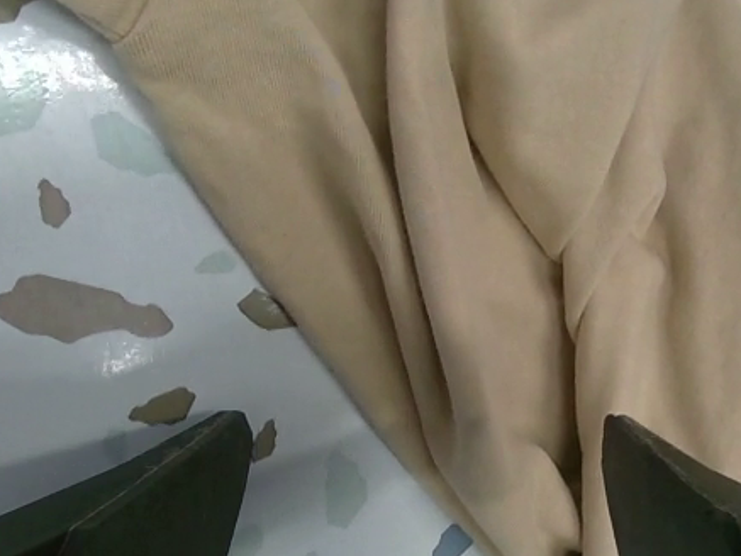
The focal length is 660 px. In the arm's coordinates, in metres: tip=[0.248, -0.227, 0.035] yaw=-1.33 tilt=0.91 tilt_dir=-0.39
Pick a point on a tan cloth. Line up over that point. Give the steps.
Tan cloth: at (477, 133)
Spot straight below the gripper: (363, 403)
Offset right in the image ~ 0.028 m
Offset up in the image ~ 0.068 m
Image right, in the arm's axes = (cos(yaw), sin(yaw)) = (cos(-1.33), sin(-1.33)) = (0.238, -0.971)
Image up, in the arm's axes = (-sin(yaw), cos(yaw)) = (0.971, 0.238)
Move = offset right * image right + offset up * image up = 0.028 * (0.238, -0.971) + 0.068 * (0.971, 0.238) = (0.073, -0.011) m
Target = tip + move = (0.248, -0.227) + (0.073, -0.011) = (0.321, -0.238) m
Length of the move = sqrt(0.073**2 + (-0.011)**2) = 0.074 m
Lined up to begin with (within 0.02 m)? 0.074 >= 0.02, so no
